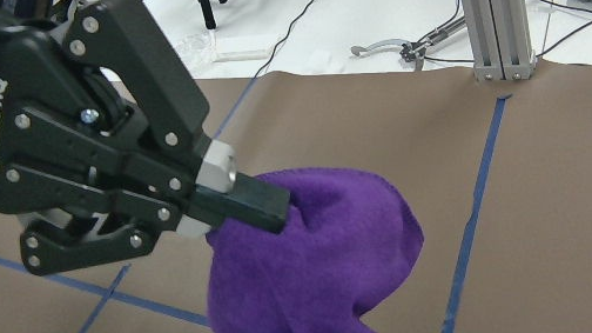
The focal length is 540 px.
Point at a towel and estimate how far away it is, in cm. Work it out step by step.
Position in the image: (290, 293)
Edge pixels: (210, 279), (404, 279)
Span in the image = 404 − 210 = 194 px
Actual span ≈ 8.1 cm
Depth = focal length × actual span / span in the image = 540 × 8.1 / 194 = 22.5 cm
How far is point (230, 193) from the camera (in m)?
0.212
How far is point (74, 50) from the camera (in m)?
0.191
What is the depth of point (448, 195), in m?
0.573
